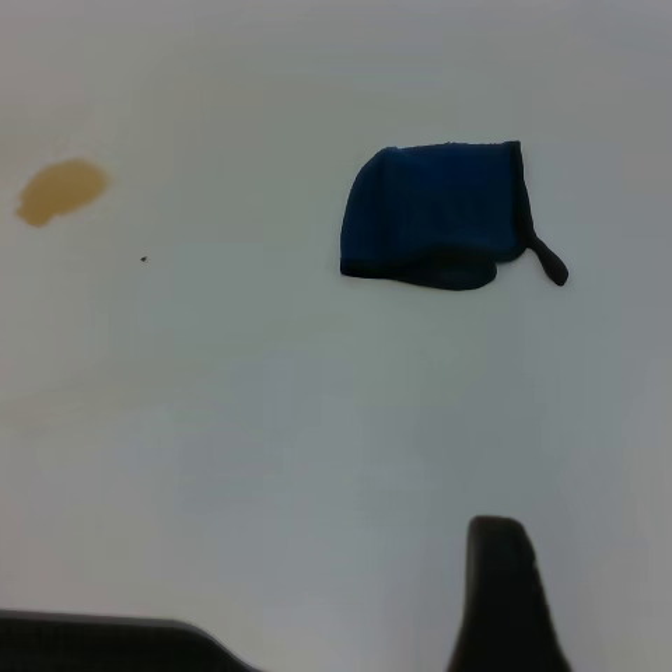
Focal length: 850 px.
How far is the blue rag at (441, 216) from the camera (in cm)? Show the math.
Real span ≈ 13.4 cm
Edges: (343, 219), (531, 215)
Apparent span = sqrt((531 - 343)^2 + (219 - 215)^2) = 188 px
Distance = focal length * real span / apparent span = 850 * 13.4 / 188 = 60.6 cm
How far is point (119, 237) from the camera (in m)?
0.61
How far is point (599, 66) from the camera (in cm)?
70.3
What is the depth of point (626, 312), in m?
0.57
